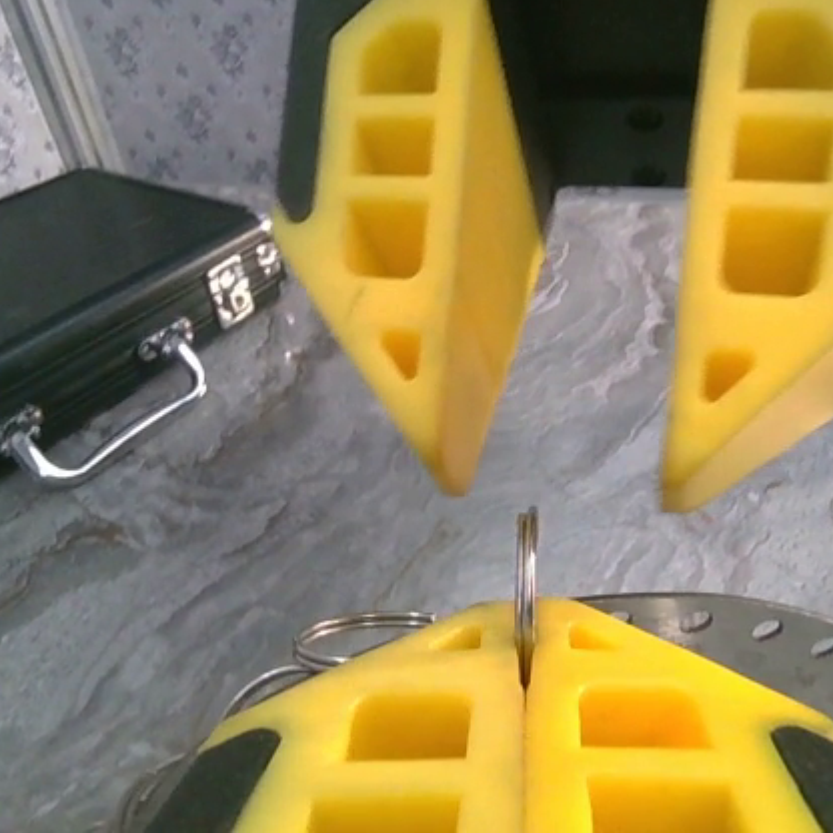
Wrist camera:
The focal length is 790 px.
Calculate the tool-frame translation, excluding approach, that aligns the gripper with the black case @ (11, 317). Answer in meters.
left: 0.264, down: 0.086
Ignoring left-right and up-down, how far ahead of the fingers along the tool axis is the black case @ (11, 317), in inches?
11.9
